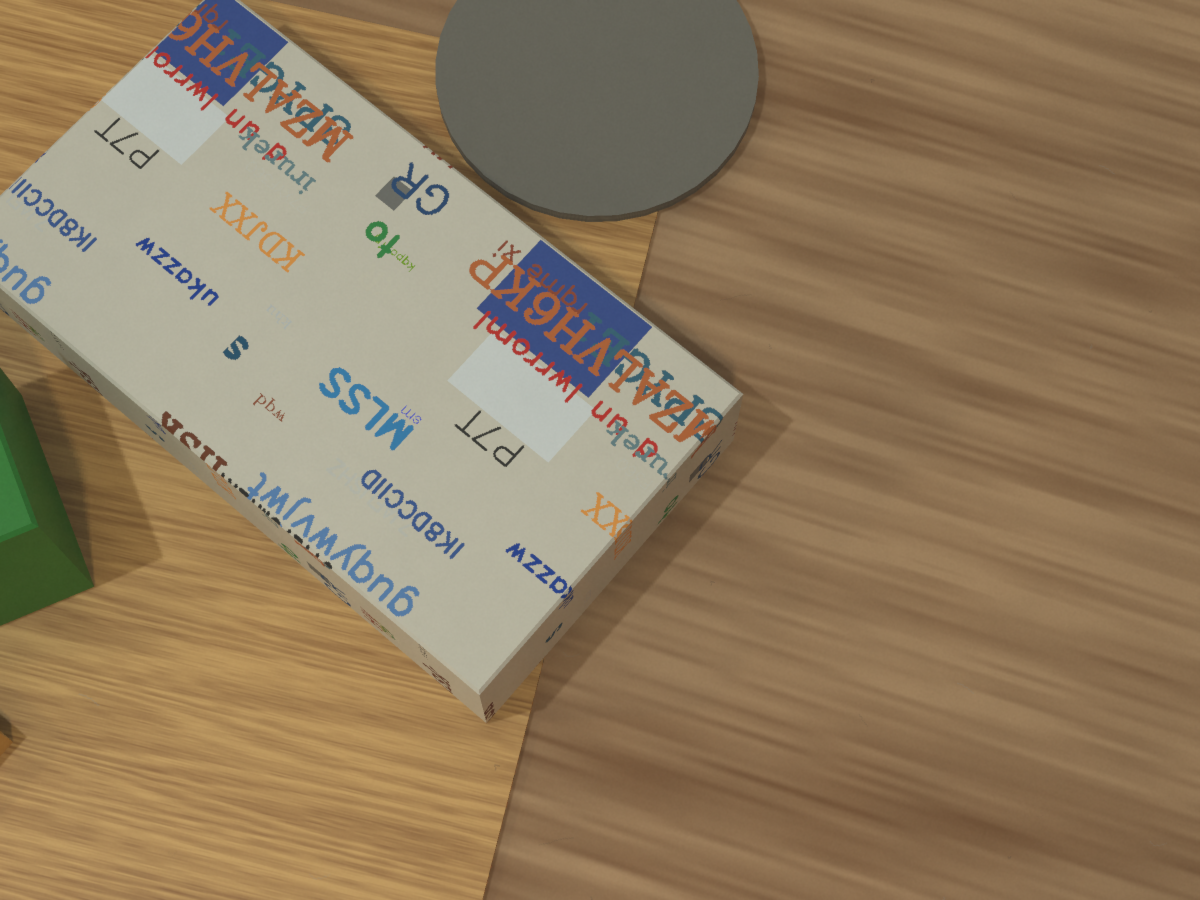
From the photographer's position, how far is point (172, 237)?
506 mm

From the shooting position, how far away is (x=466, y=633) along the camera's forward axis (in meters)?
0.474

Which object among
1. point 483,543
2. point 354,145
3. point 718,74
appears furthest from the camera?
point 718,74

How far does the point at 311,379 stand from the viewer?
494 mm

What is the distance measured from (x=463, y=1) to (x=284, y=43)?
0.064 meters

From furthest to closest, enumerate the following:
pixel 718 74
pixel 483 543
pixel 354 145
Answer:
pixel 718 74 > pixel 354 145 > pixel 483 543

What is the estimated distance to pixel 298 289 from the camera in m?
0.502

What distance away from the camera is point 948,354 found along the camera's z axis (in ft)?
1.771

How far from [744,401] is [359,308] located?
0.107m

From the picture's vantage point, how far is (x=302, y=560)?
0.507 metres

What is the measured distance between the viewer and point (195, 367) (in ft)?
1.624

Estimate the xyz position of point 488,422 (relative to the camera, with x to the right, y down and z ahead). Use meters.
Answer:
(-0.027, -0.007, 0.491)

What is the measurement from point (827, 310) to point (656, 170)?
0.199ft

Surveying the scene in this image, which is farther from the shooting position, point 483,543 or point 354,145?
point 354,145

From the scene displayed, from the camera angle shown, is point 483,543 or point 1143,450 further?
point 1143,450

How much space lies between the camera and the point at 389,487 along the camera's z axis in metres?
0.486

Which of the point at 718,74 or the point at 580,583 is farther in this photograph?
the point at 718,74

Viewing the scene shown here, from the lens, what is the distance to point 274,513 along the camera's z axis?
0.483 m

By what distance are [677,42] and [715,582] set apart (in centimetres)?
15.5

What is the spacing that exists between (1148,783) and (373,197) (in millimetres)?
245

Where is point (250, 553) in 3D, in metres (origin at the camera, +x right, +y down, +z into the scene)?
(-0.090, 0.027, 0.519)

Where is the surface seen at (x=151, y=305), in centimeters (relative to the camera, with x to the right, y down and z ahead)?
(-11.2, -3.6, 50.0)

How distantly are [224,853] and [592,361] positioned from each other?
0.498 feet
